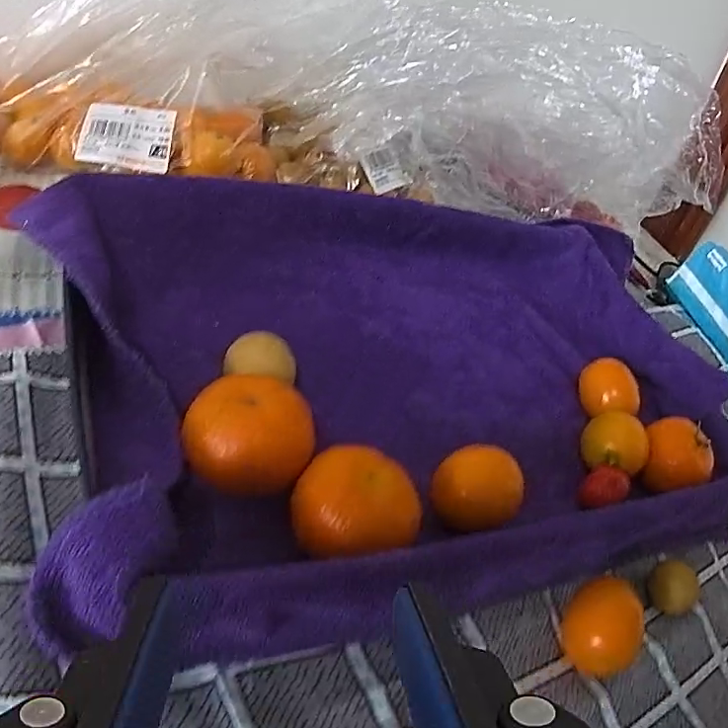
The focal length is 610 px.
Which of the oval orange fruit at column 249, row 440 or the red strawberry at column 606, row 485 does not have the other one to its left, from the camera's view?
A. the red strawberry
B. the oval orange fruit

B.

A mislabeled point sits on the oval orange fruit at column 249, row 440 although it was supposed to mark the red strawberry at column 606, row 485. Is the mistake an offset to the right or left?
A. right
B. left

B.

